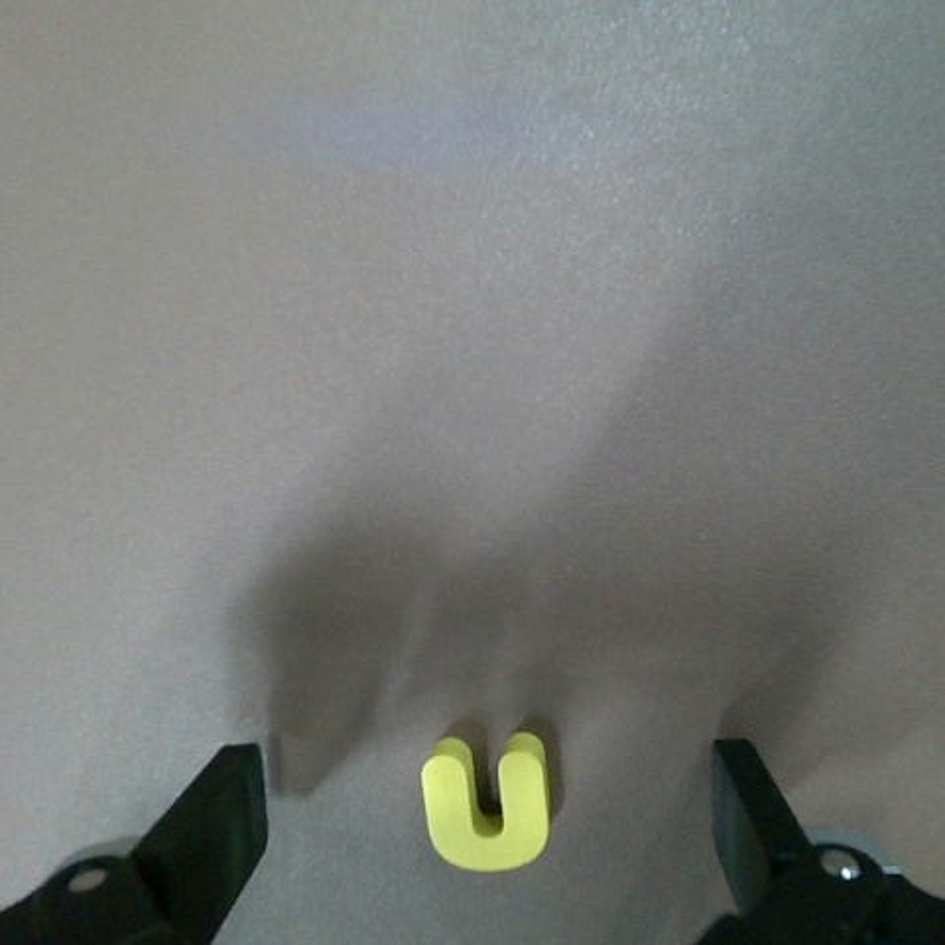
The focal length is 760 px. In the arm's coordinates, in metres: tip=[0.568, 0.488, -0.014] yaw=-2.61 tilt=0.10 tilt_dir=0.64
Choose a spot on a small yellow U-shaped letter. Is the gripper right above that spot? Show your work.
Small yellow U-shaped letter: at (477, 841)
Where the gripper would land: (489, 752)
Offset right in the image ~ 0.000 m
Offset up in the image ~ -0.008 m
Image right, in the arm's axes = (cos(yaw), sin(yaw)) = (cos(-2.61), sin(-2.61)) = (-0.862, -0.507)
Image up, in the arm's axes = (-sin(yaw), cos(yaw)) = (0.507, -0.862)
Move = offset right * image right + offset up * image up = 0.000 * (-0.862, -0.507) + (-0.008) * (0.507, -0.862) = (-0.004, 0.007) m
Goal = tip + move = (0.568, 0.488) + (-0.004, 0.007) = (0.564, 0.495) m
Distance to move = sqrt((-0.004)**2 + 0.007**2) = 0.008 m
Lined up (within 0.02 m)? 0.008 < 0.02, so yes
